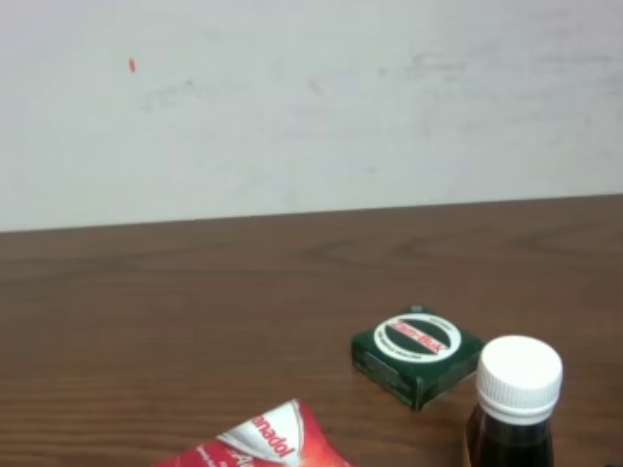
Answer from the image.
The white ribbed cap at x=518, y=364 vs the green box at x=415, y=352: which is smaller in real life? white ribbed cap
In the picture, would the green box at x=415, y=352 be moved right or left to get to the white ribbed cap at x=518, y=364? right
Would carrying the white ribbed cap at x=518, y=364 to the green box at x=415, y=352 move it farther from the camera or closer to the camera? farther
